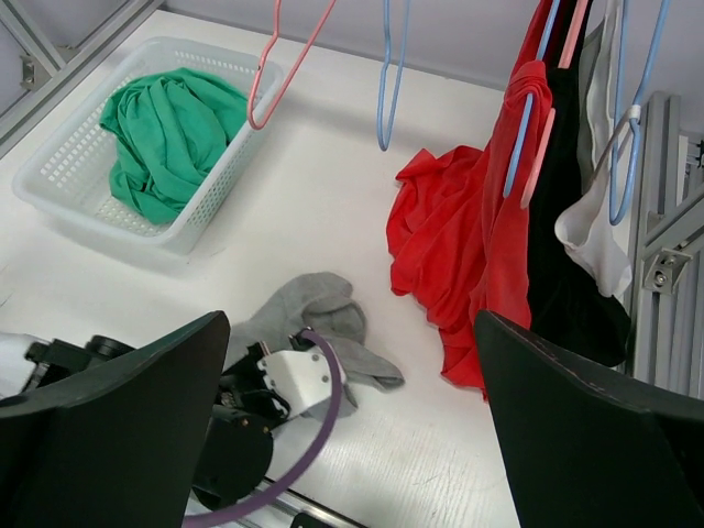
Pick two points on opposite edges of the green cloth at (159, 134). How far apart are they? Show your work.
Actual size ≈ 24.2 cm
Opposite edges: (115, 197), (203, 73)
Size in pixels = √((203 − 115)² + (197 − 73)²) = 152 px
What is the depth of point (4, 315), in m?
0.593
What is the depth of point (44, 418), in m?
0.063
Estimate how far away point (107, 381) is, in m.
0.085
